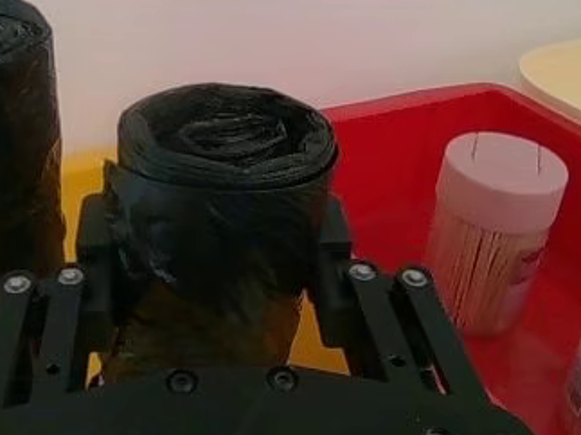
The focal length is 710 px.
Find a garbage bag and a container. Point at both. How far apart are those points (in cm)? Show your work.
Garbage bag: at (218, 178), depth ≈ 14.4 cm
Container: at (499, 184), depth ≈ 28.5 cm
Gap across the image ≈ 11.6 cm
Depth gap = 28.5 - 14.4 = 14.1 cm
Distance = √(gap across the image² + depth gap²) = √(11.6² + 14.1²) = 18.3 cm
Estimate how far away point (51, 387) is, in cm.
12.3
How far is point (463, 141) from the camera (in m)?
0.312
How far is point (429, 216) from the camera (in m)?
0.403
